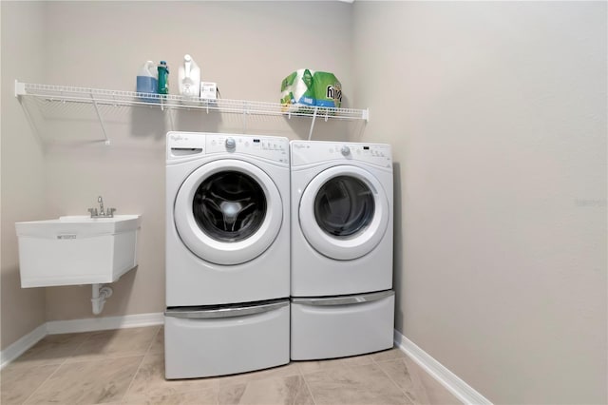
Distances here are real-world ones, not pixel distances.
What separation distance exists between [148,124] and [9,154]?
680 millimetres

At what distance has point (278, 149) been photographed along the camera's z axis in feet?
4.52

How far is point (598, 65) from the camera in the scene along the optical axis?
2.43 feet

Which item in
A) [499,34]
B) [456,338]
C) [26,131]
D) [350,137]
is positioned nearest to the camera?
[499,34]

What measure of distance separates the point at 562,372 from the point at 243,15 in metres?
2.42

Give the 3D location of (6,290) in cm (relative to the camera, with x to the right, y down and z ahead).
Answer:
(-143, 42, 138)

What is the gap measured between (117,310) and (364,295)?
1529 millimetres

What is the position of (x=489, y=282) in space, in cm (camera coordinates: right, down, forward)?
(67, 29, 104)

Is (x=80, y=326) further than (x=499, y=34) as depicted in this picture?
Yes

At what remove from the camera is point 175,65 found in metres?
1.89

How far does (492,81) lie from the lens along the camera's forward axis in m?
1.03

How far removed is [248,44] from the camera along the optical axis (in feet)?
6.58

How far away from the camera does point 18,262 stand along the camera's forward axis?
4.85 feet

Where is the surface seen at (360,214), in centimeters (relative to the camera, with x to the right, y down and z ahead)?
(30, 6, 155)

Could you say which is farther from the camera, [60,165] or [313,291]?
[60,165]

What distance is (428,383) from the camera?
123cm

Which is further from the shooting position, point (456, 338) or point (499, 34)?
point (456, 338)

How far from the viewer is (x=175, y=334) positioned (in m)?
1.22

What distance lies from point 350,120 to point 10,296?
221 centimetres

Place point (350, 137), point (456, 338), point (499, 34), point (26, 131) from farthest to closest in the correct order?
point (350, 137)
point (26, 131)
point (456, 338)
point (499, 34)

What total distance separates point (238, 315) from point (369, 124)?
55.8 inches

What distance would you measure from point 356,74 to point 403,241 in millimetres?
1305

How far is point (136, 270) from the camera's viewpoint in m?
1.83
